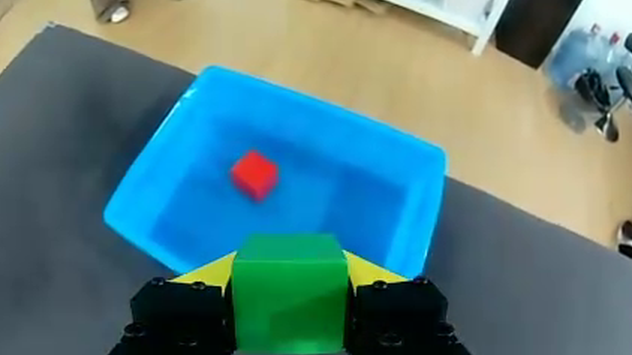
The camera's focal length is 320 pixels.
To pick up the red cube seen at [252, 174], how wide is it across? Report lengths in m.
0.038 meters
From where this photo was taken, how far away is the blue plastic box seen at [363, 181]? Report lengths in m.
0.302 meters
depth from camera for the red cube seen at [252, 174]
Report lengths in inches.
10.7 inches
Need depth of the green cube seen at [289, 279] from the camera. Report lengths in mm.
92 millimeters
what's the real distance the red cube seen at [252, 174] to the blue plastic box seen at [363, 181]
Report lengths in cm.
10.7 centimeters
